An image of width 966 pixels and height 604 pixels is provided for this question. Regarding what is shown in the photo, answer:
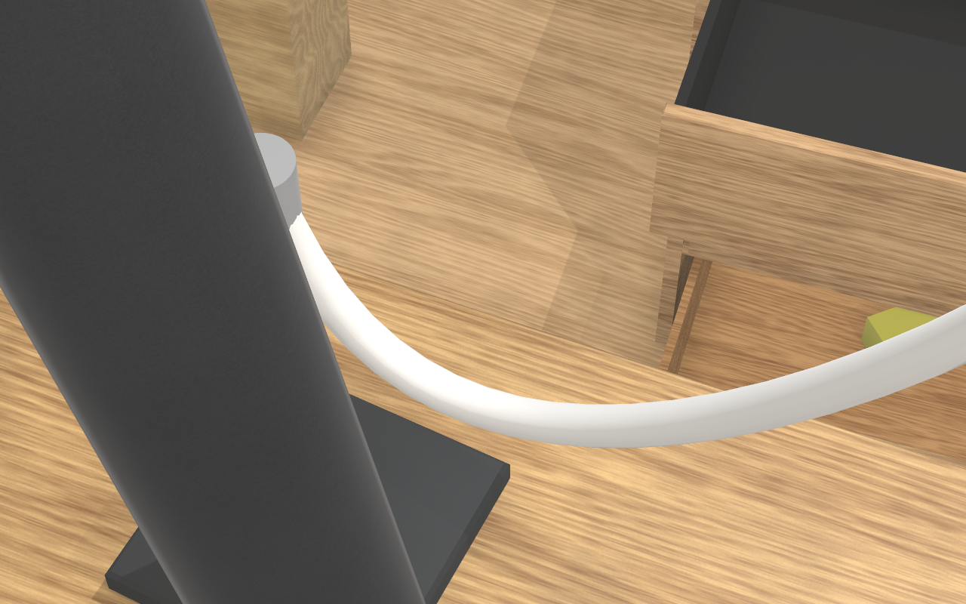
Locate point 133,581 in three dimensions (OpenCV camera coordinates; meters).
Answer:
(-0.135, 0.108, 0.771)

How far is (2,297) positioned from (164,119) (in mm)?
631

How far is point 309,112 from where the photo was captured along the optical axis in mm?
2081

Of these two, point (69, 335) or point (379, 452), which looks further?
point (379, 452)

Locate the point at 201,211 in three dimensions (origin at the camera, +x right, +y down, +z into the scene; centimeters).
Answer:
(-3.9, -1.3, 27.5)

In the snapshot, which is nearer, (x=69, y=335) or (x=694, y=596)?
(x=69, y=335)

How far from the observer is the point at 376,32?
2.181 metres

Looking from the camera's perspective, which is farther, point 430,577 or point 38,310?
point 430,577

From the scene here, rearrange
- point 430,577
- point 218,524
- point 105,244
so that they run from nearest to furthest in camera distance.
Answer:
1. point 105,244
2. point 218,524
3. point 430,577

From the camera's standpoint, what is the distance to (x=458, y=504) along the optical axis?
79.0cm

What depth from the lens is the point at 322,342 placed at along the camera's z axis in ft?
1.064

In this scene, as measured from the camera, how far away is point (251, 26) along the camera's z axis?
77.55 inches

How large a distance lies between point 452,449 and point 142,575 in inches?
5.22

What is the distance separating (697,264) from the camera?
1845mm

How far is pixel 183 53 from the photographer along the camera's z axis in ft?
0.848

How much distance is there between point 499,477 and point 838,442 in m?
0.143

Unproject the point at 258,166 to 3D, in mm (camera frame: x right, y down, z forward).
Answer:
(-33, -20, 289)

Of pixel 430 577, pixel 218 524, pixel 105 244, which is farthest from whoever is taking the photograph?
pixel 430 577

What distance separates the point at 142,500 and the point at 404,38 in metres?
1.874

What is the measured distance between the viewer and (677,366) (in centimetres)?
187.5

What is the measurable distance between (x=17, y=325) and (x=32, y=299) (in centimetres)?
59.2

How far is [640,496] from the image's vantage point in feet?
2.656

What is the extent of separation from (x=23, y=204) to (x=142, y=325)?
3.0 centimetres
